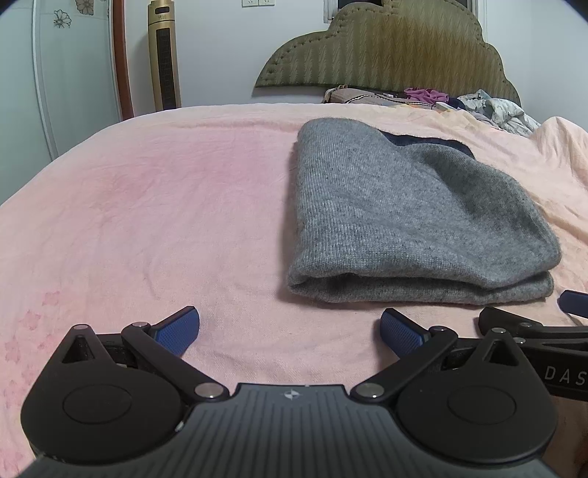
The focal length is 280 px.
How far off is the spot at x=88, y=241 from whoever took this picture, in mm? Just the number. 192
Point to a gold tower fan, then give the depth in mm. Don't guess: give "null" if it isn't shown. x=163, y=55, 961 millimetres
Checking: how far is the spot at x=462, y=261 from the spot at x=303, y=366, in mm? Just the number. 94
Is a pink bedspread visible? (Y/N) Y
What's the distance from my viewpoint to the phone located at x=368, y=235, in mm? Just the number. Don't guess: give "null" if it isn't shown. null
